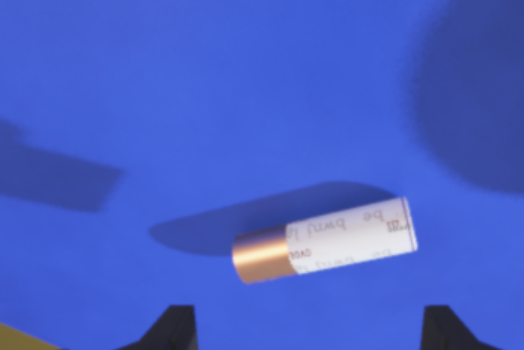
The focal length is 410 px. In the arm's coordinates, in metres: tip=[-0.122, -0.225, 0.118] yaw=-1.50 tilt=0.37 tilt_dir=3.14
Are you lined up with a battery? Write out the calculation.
Battery: pixel (325, 242)
Spot straight below the gripper: (313, 243)
Error right in the image ≈ 0.005 m
Error up in the image ≈ 0.001 m
Image right, in the arm's axes = (cos(yaw), sin(yaw)) = (cos(-1.50), sin(-1.50)) = (0.071, -0.997)
Image up, in the arm's axes = (-sin(yaw), cos(yaw)) = (0.997, 0.071)
Move = error right × image right + error up × image up = 0.005 × (0.071, -0.997) + 0.001 × (0.997, 0.071) = (0.001, -0.005) m
New position = tip + move = (-0.122, -0.225) + (0.001, -0.005) = (-0.121, -0.230) m
Distance to move = √(0.001² + (-0.005)²) = 0.005 m
Lined up (within 0.02 m)? 0.005 < 0.02, so yes
